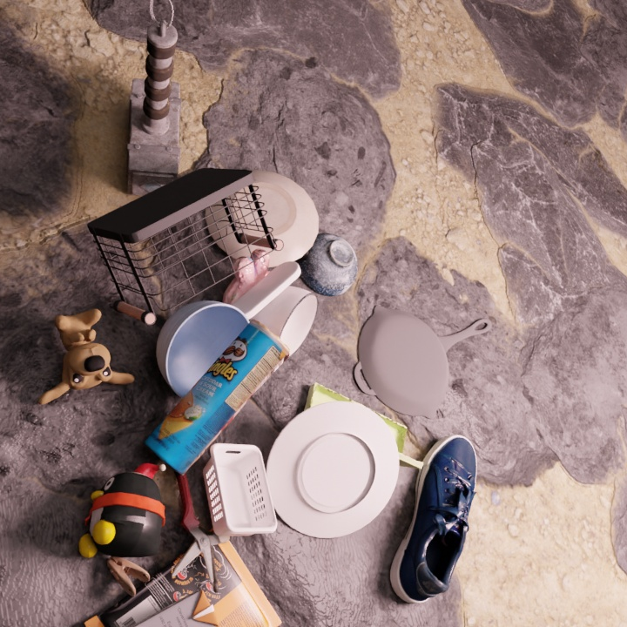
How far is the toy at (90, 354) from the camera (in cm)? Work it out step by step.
Opposite edges: (39, 400), (134, 377)
Physical span ≈ 13.1 cm
Apparent span = √((134 − 39)² + (400 − 377)²) = 98 px
Focal length ≈ 800 px
Distance = focal length × physical span / apparent span = 800 × 13.1 / 98 = 106.9 cm
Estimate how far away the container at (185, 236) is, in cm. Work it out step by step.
Opposite edges: (111, 280), (267, 210)
Physical span ≈ 24.2 cm
Apparent span = √((267 − 111)² + (280 − 210)²) = 171 px
Distance = focal length × physical span / apparent span = 800 × 24.2 / 171 = 113.2 cm
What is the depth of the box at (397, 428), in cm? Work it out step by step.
Opposite edges: (306, 397), (423, 463)
Physical span ≈ 21.2 cm
Apparent span = √((423 − 306)² + (463 − 397)²) = 134 px
Distance = focal length × physical span / apparent span = 800 × 21.2 / 134 = 126.6 cm
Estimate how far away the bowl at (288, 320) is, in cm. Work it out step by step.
Opposite edges: (314, 293), (274, 334)
Physical span ≈ 9.0 cm
Apparent span = √((314 − 274)² + (334 − 293)²) = 57 px
Distance = focal length × physical span / apparent span = 800 × 9.0 / 57 = 126.3 cm
